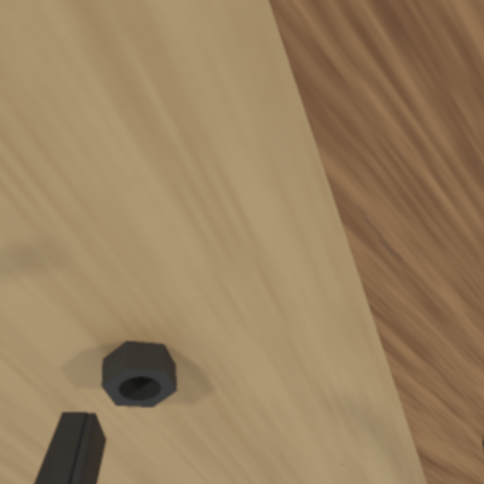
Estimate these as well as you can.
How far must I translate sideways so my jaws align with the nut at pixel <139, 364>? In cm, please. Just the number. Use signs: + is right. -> -4
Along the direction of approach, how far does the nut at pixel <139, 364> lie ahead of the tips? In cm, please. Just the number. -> 5
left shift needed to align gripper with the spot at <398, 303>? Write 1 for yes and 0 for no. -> 0
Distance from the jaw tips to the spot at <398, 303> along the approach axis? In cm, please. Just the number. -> 7
